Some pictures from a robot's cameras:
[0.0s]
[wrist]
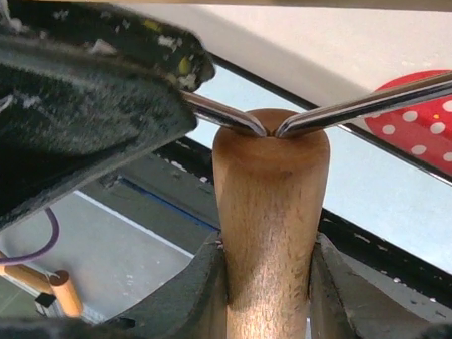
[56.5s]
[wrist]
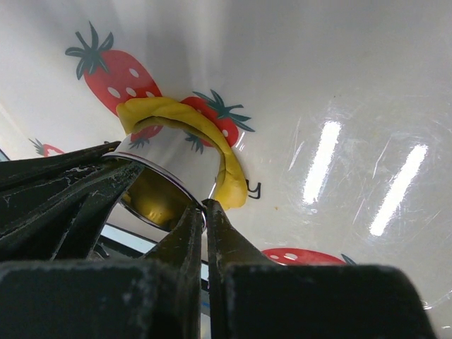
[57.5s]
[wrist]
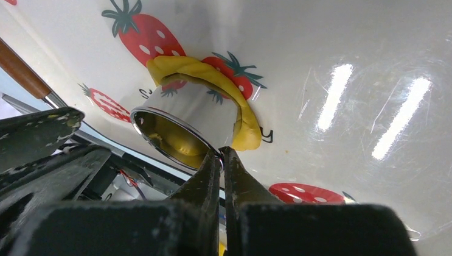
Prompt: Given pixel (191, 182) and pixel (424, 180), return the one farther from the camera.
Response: Pixel (424, 180), I'd say.

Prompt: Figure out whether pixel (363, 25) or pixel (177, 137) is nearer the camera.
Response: It's pixel (363, 25).

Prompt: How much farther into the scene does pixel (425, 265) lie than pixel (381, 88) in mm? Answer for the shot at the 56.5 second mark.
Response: Roughly 60 millimetres.

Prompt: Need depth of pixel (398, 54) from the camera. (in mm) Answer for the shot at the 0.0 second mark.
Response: The depth is 222 millimetres.

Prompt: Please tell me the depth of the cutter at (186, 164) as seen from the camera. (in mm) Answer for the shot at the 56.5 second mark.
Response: Close to 132 millimetres.

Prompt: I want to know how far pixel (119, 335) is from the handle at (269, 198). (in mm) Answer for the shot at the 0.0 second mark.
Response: Estimated: 62 millimetres.

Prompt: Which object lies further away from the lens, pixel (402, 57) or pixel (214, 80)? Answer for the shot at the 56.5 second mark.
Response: Farther: pixel (214, 80)

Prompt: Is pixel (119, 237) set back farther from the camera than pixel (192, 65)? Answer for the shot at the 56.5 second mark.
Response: yes

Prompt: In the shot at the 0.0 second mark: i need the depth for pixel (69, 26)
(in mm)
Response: Roughly 111 millimetres from the viewpoint.

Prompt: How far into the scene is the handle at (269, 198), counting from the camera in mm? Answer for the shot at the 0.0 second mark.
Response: I'd say 100 millimetres.

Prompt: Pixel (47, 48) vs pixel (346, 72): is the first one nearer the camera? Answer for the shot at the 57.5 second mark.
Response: no

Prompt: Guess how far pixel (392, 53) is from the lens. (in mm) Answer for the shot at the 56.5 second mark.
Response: 89 millimetres or so.

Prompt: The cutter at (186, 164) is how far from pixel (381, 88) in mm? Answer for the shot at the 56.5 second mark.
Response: Around 78 millimetres.

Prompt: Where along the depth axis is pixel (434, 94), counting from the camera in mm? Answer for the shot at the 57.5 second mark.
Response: The camera is 89 millimetres from pixel (434, 94).

